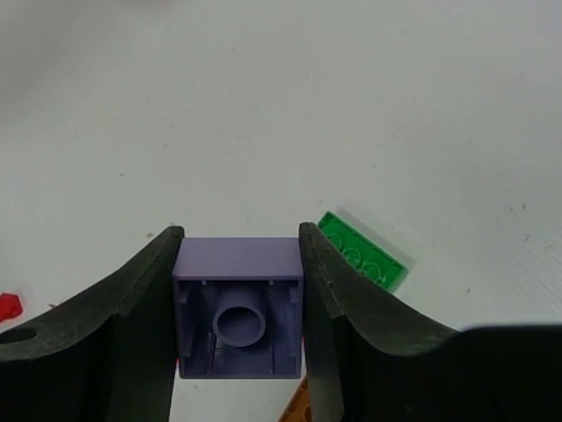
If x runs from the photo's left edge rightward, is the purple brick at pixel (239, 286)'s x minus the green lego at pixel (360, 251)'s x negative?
yes
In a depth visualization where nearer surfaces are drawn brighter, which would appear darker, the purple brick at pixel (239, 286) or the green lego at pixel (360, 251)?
the green lego
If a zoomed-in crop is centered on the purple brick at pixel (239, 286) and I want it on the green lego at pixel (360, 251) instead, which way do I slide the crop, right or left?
right
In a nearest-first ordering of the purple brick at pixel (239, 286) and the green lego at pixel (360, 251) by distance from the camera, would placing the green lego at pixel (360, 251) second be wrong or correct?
correct
